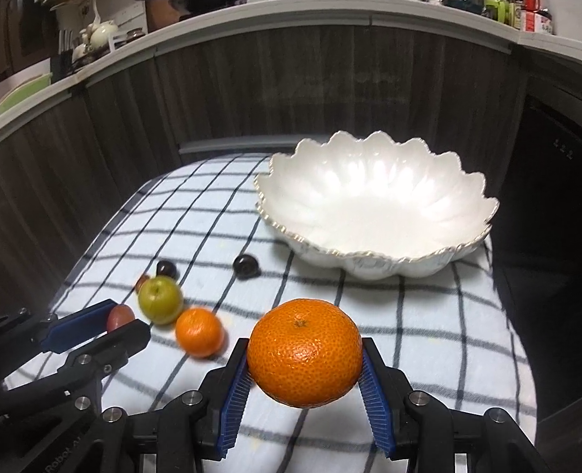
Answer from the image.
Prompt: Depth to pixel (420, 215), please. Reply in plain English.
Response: Close to 13.7 inches.

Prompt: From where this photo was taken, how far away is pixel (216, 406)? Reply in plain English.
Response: It's about 2.8 inches away.

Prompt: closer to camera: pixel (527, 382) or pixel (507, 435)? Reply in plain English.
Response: pixel (507, 435)

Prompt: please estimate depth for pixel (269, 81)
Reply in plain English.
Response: Roughly 25.9 inches.

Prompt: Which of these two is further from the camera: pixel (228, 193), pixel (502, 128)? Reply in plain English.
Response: My answer is pixel (502, 128).

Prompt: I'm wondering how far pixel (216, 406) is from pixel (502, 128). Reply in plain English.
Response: Close to 33.2 inches.

